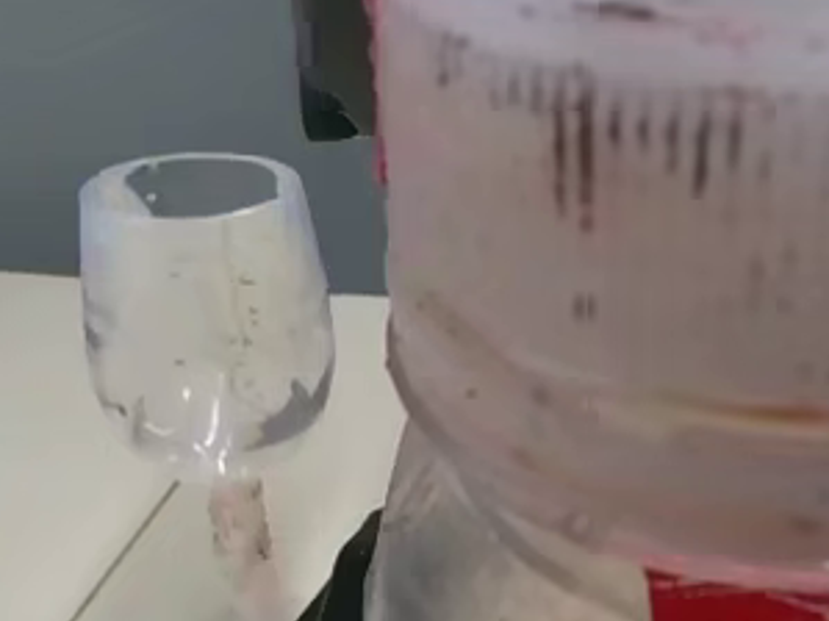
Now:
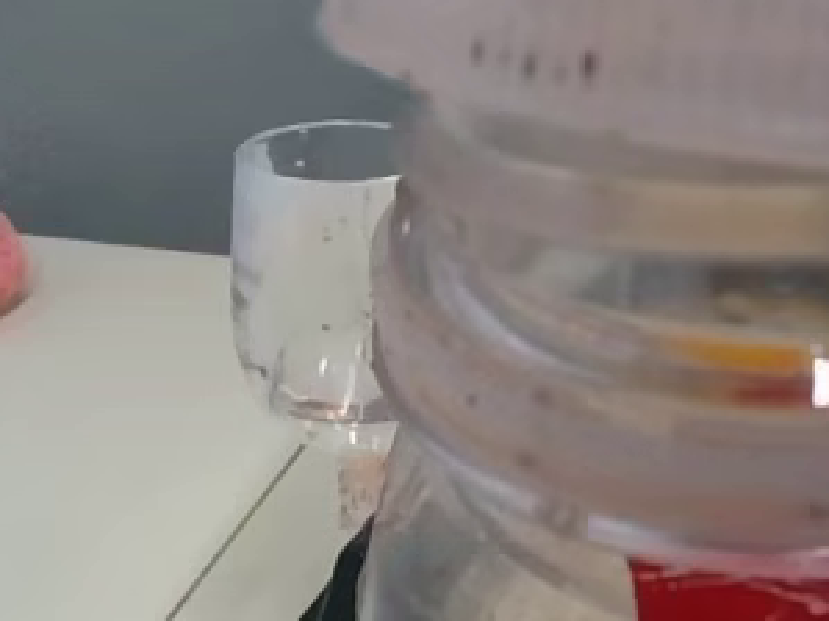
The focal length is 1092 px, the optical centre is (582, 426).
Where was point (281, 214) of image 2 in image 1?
[130, 252]
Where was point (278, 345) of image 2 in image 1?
[136, 381]
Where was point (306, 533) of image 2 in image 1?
[184, 565]
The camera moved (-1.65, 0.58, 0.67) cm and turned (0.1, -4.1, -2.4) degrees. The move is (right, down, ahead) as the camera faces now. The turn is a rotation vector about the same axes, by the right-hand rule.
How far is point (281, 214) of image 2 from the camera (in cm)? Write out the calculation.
Same point in image 1: (130, 252)
Lens distortion: small
Corrected for the turn = (130, 252) rotated by (-0.1, 4.1, 2.4) degrees = (226, 242)
Parallax in x = 226 − 281 = -55 px
Pixels from centre = 226 − 582 = -356 px
Depth = (focal length × move right − pixels from centre × move ahead) / parallax = (1092 × (-1.65) − (-356) × 0.67) / (-55) = (-1801.8 − (-238.52)) / (-55) = -1563.28 / (-55) = 28.4 cm
